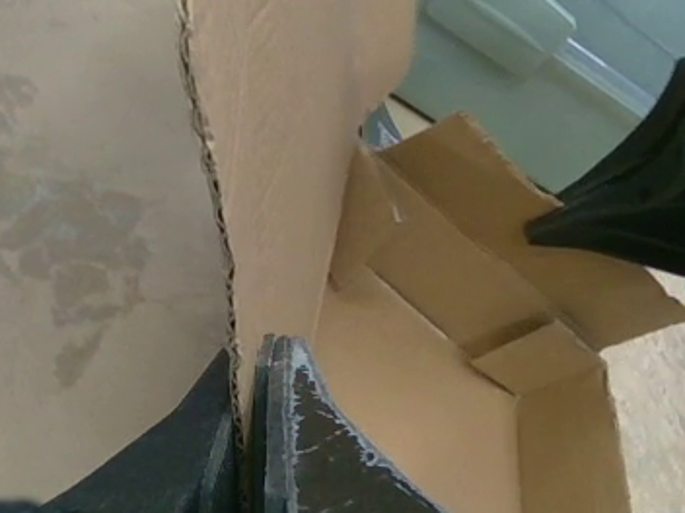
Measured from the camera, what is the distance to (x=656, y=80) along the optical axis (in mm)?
591

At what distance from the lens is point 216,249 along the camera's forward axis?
44.0 centimetres

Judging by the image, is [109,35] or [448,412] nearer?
[448,412]

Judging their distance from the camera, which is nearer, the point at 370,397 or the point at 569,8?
the point at 370,397

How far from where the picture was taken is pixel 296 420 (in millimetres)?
110

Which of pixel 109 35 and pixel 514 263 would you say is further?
pixel 109 35

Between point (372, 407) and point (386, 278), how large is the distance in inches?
3.06

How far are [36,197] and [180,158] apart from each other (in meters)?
0.095

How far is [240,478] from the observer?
0.378 ft

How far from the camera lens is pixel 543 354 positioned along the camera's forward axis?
1.507 feet

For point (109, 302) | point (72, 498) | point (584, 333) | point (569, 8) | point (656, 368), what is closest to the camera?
point (72, 498)

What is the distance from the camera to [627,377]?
61.1 centimetres

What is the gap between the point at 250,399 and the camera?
129 millimetres

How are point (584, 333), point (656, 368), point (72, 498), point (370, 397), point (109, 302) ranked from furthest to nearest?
1. point (656, 368)
2. point (584, 333)
3. point (370, 397)
4. point (109, 302)
5. point (72, 498)

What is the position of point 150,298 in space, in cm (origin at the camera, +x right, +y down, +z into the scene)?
(-9.2, 2.0, 39.7)

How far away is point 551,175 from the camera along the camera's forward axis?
2.203 feet

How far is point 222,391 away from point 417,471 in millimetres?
305

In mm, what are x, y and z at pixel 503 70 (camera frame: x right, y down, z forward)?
(113, -132, 591)

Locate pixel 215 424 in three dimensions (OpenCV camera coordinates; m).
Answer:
(-0.016, 0.021, 0.107)

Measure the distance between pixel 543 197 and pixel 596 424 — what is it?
5.07 inches

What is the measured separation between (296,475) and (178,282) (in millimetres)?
330

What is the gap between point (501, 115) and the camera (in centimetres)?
62.7

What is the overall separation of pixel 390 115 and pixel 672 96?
11.68 inches
